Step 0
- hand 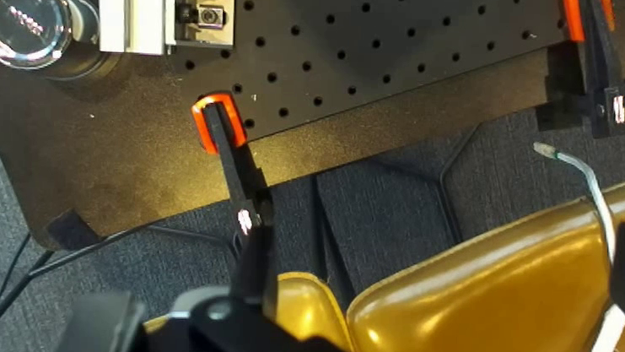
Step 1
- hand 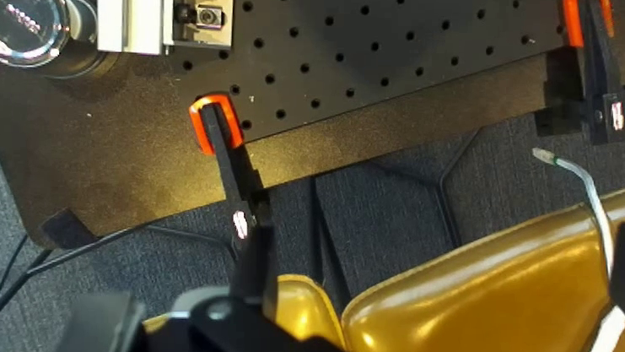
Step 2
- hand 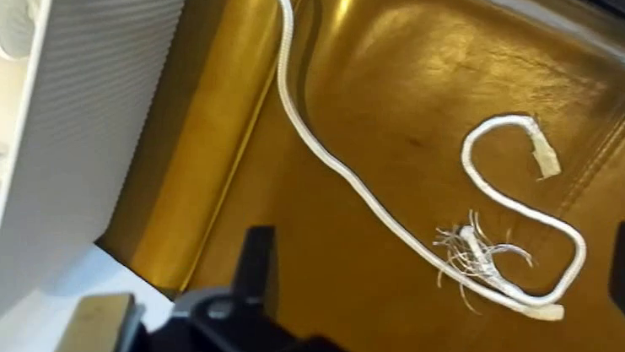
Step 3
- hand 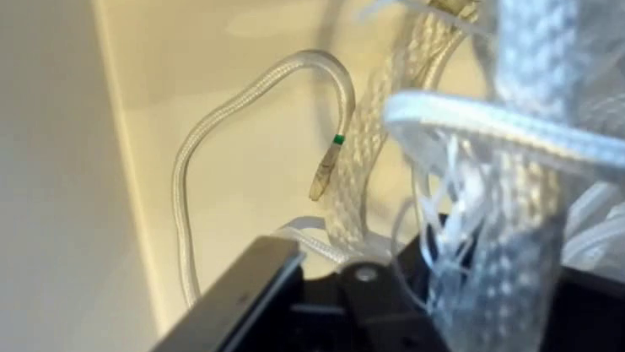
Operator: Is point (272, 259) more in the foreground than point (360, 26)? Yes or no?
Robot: yes
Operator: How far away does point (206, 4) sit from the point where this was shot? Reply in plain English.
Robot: It's about 330 millimeters away.
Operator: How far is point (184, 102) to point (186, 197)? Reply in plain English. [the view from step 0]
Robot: Close to 73 millimeters.
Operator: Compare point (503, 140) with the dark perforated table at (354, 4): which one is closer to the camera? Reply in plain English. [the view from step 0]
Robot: Should be the dark perforated table at (354, 4).
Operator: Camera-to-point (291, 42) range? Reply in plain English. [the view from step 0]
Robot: The camera is 455 millimeters from point (291, 42).
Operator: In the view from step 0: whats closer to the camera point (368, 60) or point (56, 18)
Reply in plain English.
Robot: Point (56, 18) is nearer.
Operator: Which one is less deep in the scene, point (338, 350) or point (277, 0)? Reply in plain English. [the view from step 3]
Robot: Pretty sure it's point (338, 350).
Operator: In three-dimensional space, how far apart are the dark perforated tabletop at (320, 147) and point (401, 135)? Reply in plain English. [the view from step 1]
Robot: I'd say 63 millimeters.
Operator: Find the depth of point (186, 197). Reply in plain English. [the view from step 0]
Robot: Looks like 481 millimeters.
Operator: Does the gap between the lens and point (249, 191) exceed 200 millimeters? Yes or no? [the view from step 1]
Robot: yes
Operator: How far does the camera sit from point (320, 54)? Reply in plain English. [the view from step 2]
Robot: About 429 millimeters.
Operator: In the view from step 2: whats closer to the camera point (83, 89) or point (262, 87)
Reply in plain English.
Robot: It looks like point (83, 89) is nearer.
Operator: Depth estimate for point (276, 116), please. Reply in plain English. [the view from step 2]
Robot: It's about 453 millimeters away.
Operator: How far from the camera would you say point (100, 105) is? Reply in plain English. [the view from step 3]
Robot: 349 millimeters or so.
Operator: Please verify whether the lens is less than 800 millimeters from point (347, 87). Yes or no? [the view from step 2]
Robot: yes
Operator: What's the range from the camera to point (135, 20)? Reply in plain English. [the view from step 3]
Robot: Somewhere near 345 millimeters.
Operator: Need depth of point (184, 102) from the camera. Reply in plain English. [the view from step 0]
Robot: Somewhere near 466 millimeters.
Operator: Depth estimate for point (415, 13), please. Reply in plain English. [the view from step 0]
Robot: Around 452 millimeters.
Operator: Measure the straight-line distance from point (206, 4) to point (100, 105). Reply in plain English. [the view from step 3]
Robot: About 82 millimeters.
